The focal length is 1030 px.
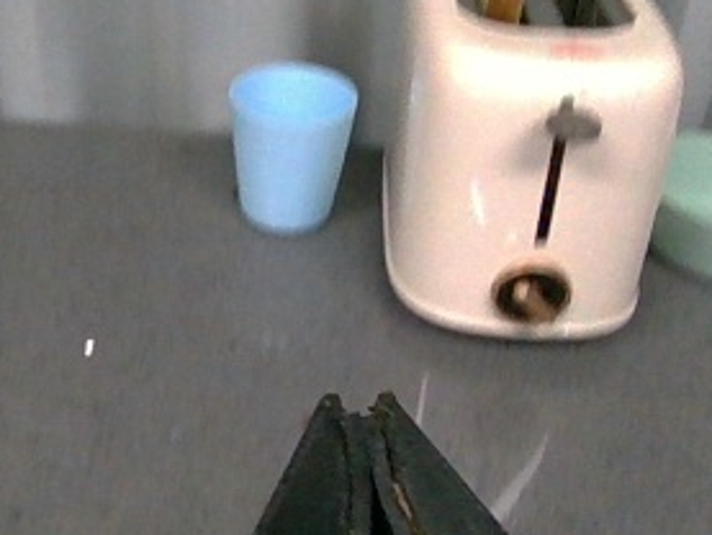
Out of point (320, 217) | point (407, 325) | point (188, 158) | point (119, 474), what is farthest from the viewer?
point (188, 158)

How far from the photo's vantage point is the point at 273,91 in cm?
65.1

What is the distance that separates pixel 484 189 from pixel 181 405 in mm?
183

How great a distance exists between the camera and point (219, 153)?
724mm

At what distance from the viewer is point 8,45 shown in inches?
27.44

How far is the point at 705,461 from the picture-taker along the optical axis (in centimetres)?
51.3

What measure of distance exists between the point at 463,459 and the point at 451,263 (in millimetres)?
101

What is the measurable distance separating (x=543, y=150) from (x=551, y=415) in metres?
0.134

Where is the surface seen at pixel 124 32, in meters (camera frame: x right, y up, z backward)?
(-0.166, 0.169, -0.718)

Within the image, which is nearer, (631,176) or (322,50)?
(631,176)

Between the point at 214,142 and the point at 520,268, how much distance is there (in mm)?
292

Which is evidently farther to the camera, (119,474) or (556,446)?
(556,446)

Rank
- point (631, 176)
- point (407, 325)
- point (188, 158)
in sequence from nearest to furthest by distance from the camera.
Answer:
point (631, 176) < point (407, 325) < point (188, 158)

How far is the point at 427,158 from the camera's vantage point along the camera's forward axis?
519 mm

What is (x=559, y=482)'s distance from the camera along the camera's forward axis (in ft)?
1.615

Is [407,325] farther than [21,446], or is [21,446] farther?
[407,325]

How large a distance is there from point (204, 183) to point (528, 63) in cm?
27.4

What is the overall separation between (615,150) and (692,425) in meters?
0.147

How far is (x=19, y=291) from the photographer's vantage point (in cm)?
56.8

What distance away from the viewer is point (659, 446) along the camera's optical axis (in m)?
0.520

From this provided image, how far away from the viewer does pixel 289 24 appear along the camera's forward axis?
702 millimetres

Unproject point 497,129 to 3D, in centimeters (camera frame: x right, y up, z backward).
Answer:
(6.6, 6.5, -49.0)

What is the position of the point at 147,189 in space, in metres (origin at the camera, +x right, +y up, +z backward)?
(-0.139, 0.053, -0.675)
